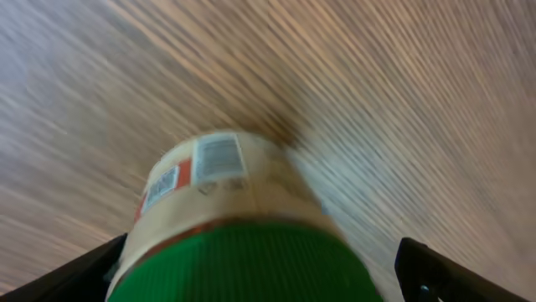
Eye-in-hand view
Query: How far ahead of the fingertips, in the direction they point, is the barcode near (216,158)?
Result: 0.3 inches
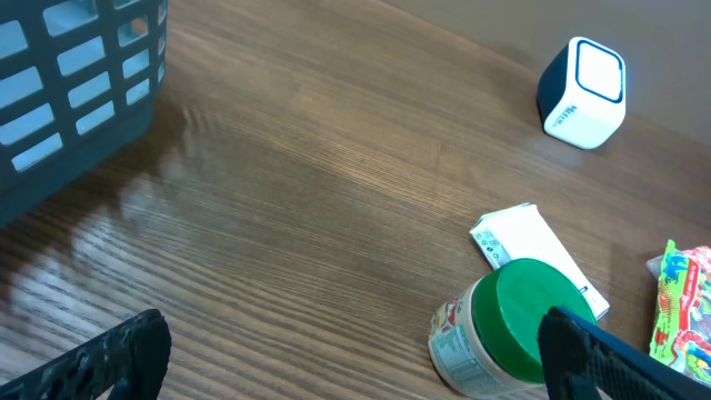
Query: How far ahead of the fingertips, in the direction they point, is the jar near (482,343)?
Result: 2.9 inches
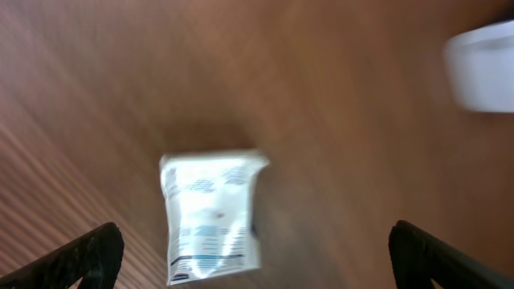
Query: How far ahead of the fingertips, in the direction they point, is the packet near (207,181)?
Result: 3.9 inches
